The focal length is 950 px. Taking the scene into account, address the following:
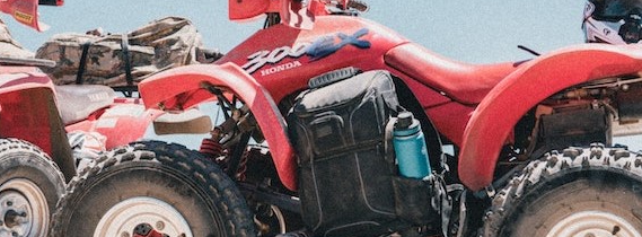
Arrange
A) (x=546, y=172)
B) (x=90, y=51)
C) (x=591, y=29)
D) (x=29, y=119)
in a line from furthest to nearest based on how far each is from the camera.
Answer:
(x=90, y=51), (x=29, y=119), (x=591, y=29), (x=546, y=172)

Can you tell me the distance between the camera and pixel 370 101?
12.0 feet

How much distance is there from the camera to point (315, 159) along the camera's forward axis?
147 inches

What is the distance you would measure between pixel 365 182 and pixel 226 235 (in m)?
0.57

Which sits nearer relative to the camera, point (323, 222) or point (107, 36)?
point (323, 222)

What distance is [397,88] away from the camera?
13.0ft

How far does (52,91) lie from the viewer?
5.99m

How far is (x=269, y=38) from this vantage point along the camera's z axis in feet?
13.5

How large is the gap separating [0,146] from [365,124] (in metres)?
2.55

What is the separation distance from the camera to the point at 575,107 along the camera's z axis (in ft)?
12.6

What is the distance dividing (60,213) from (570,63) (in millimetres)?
2046

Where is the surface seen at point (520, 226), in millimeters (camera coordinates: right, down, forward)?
(687, 377, 3405)

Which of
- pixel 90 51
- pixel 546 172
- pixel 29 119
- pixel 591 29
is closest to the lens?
pixel 546 172

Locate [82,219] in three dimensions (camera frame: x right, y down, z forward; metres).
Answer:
(-0.96, 0.41, 3.75)

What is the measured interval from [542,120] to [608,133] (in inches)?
9.8

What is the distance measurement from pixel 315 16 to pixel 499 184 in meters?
1.15

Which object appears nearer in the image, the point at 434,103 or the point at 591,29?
the point at 434,103

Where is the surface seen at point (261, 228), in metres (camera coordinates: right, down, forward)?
(-0.27, 0.50, 4.28)

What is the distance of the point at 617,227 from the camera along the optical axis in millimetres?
3394

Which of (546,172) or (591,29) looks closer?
(546,172)

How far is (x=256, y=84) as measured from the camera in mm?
3920

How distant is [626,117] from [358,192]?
1061 millimetres

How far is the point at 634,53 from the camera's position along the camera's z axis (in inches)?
138
